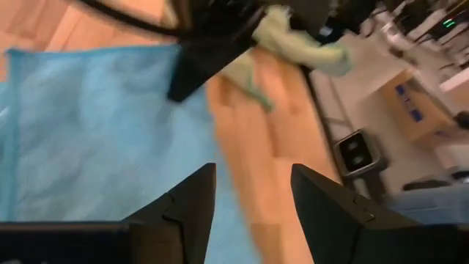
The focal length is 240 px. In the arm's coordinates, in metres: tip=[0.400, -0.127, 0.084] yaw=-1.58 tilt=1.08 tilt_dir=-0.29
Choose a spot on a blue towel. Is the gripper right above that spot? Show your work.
Blue towel: at (105, 144)
Where the gripper would land: (192, 230)
Offset right in the picture ~ -0.077 m
Offset up in the picture ~ 0.053 m
Picture right, in the arm's axes = (cos(yaw), sin(yaw)) = (cos(-1.58), sin(-1.58)) = (-0.009, -1.000)
Picture up, in the arm's axes = (-sin(yaw), cos(yaw)) = (1.000, -0.009)
Move = offset right * picture right + offset up * picture up = -0.077 * (-0.009, -1.000) + 0.053 * (1.000, -0.009) = (0.054, 0.077) m
Target = tip + move = (0.400, -0.127) + (0.054, 0.077) = (0.454, -0.050) m
Distance to move = sqrt(0.054**2 + 0.077**2) = 0.094 m
Lined up (within 0.02 m)? 0.094 >= 0.02, so no
